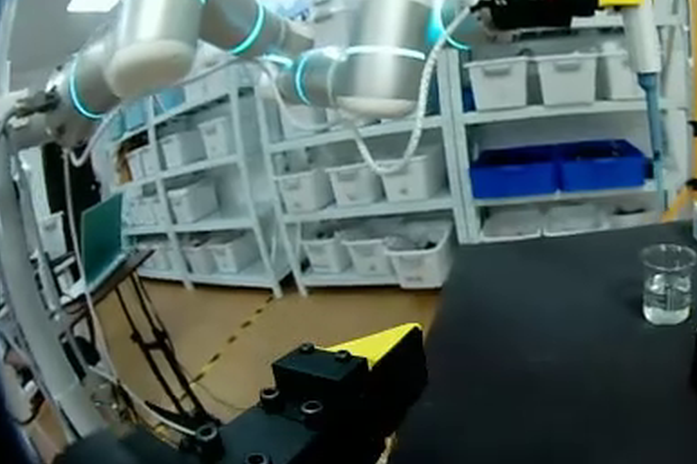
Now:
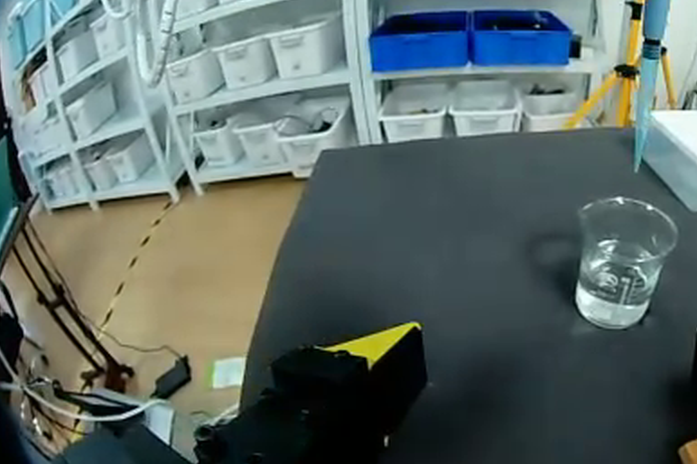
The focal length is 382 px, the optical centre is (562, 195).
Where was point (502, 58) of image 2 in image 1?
[587, 184]
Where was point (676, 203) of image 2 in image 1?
out of view
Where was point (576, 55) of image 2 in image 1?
[651, 175]
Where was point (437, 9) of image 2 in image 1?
[525, 144]
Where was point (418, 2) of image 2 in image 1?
[510, 139]
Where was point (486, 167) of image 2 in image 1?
[585, 251]
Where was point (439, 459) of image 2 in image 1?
[559, 389]
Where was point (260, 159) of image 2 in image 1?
[368, 270]
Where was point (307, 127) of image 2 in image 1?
[414, 245]
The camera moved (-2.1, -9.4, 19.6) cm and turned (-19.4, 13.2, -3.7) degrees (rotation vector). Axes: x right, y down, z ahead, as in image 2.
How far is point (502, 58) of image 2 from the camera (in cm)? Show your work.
Match in image 1: (587, 184)
Lens distortion: too large to triangulate
Estimated depth: about 147.6 cm
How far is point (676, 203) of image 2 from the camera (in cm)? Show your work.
Match in image 1: out of view, so can't triangulate
Estimated depth: about 42.3 cm
